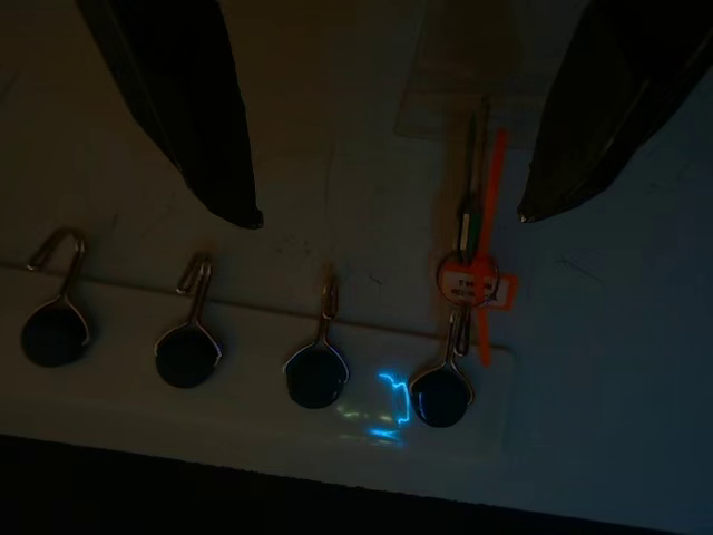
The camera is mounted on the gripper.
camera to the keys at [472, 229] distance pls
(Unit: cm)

Roughly 15.1 centimetres

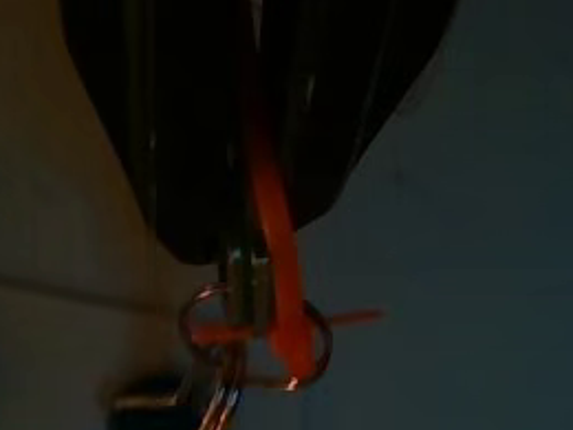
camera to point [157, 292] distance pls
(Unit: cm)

Roughly 17.7 centimetres

